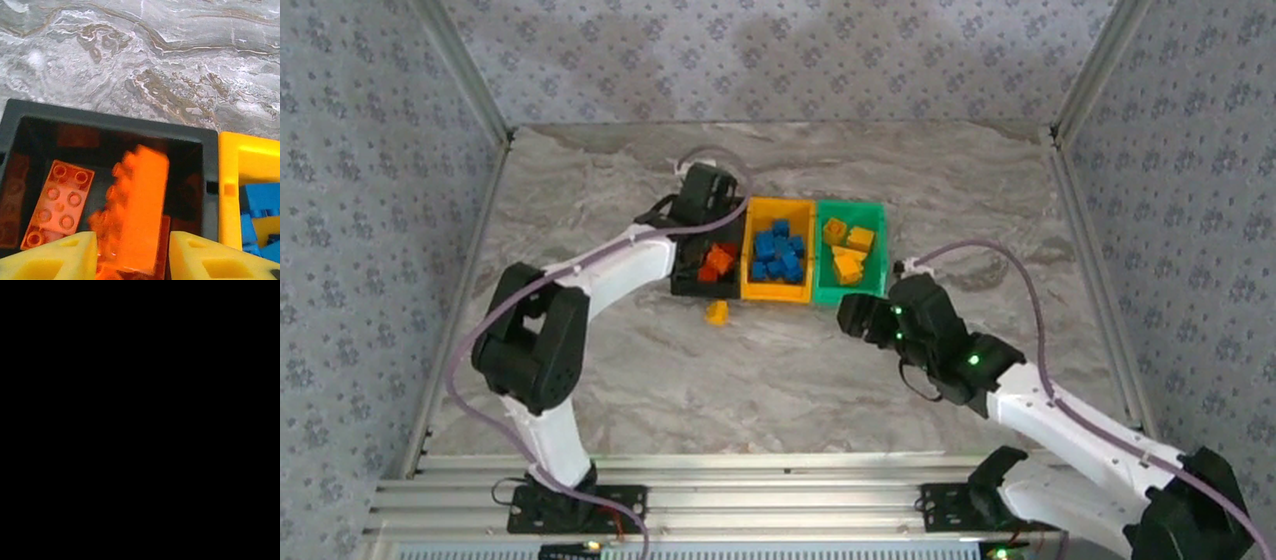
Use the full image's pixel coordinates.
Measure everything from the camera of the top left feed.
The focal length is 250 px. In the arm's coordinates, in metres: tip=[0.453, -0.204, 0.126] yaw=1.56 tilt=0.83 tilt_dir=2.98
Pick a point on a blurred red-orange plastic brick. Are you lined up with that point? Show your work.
Blurred red-orange plastic brick: at (139, 190)
Spot straight below the gripper: (122, 246)
Gap right in the picture ≈ 0.010 m
Gap up in the picture ≈ 0.029 m
Picture right, in the arm's axes = (cos(yaw), sin(yaw)) = (cos(1.56), sin(1.56)) = (0.011, 1.000)
Picture up, in the arm's axes = (-sin(yaw), cos(yaw)) = (-1.000, 0.011)
Move = gap right × picture right + gap up × picture up = 0.010 × (0.011, 1.000) + 0.029 × (-1.000, 0.011) = (-0.029, 0.010) m
New position = tip + move = (0.453, -0.204) + (-0.029, 0.010) = (0.424, -0.194) m
Distance to move = √((-0.029)² + 0.010²) = 0.031 m
Lined up (within 0.02 m)? 0.031 ≥ 0.02, so no
